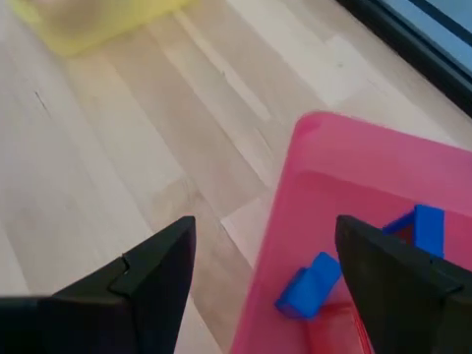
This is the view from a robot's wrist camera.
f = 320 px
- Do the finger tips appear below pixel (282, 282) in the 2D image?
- No.
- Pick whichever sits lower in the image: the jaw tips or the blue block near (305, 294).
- The blue block near (305, 294).
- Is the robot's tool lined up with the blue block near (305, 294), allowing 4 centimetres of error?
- No.
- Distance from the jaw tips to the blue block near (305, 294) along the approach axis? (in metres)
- 0.04 metres.
